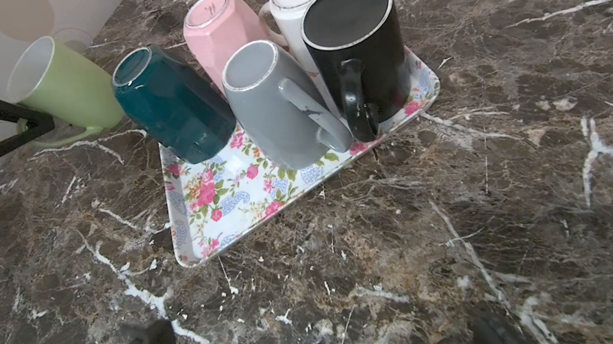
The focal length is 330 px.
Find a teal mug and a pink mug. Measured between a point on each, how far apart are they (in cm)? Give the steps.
Teal mug: pixel (171, 101), depth ≈ 32.7 cm
Pink mug: pixel (218, 29), depth ≈ 31.0 cm
Gap in the image plane ≈ 8.0 cm
Depth gap = 32.7 - 31.0 = 1.7 cm
Total distance = sqrt(gap in the image plane^2 + depth gap^2) = sqrt(8.0^2 + 1.7^2) = 8.2 cm
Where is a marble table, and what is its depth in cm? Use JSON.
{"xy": [574, 158], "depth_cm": 25.0}
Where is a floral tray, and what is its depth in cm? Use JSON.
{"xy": [192, 256], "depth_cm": 32.5}
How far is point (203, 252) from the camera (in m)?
0.325
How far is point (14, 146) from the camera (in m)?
0.347
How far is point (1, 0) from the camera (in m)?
0.606
